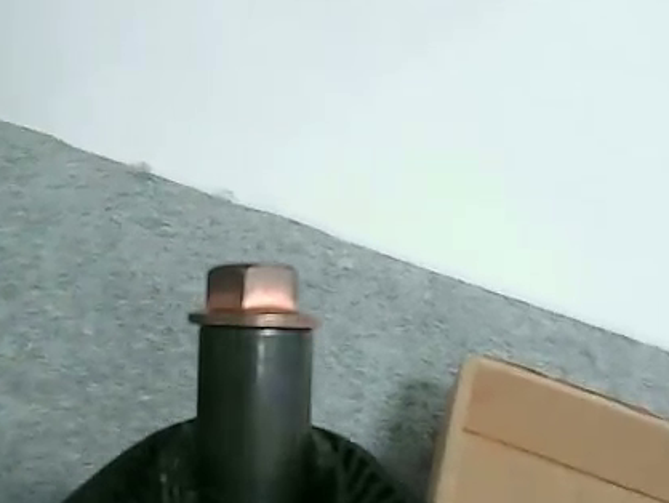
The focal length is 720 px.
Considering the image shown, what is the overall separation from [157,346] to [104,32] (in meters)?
0.244

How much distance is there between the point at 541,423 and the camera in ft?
1.062

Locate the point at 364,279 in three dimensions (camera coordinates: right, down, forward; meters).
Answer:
(0.018, 0.017, 0.442)

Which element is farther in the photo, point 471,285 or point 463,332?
point 471,285

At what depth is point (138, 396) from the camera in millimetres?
302

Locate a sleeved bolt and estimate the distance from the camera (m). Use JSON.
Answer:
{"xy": [253, 415], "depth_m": 0.112}

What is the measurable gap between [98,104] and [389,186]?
209 mm

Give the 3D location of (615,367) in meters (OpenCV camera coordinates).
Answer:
(0.162, 0.068, 0.426)

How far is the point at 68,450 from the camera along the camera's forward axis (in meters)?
0.266

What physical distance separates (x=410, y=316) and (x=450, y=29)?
0.162 metres

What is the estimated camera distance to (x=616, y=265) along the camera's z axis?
44.9 cm

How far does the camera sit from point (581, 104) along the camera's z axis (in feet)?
1.372

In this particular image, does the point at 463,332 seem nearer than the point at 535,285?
Yes

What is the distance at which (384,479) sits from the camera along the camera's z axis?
0.357 feet

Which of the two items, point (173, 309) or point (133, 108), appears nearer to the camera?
point (173, 309)

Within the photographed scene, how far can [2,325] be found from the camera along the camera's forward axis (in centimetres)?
32.1

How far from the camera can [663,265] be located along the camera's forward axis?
442 mm

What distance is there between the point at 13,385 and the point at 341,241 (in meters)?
0.243
